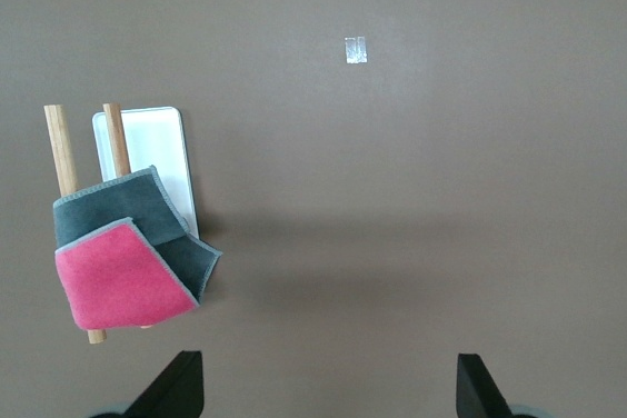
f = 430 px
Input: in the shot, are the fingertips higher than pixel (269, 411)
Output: yes
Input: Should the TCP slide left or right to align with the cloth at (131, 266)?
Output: left
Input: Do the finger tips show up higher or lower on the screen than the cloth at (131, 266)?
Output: lower
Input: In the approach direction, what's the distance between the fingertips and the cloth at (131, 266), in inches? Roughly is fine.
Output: 10
